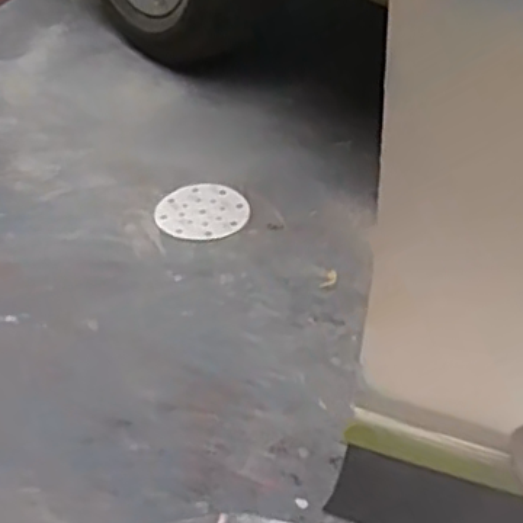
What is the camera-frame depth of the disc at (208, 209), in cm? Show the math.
Opposite edges: (153, 212), (251, 212)
True size across the line of sight: about 15.4 cm
Size in pixels = 251 - 153 = 98 px
Focal length: about 830 px
Distance from the camera = focal length * true size / size in pixels = 830 * 15.4 / 98 = 130.4 cm
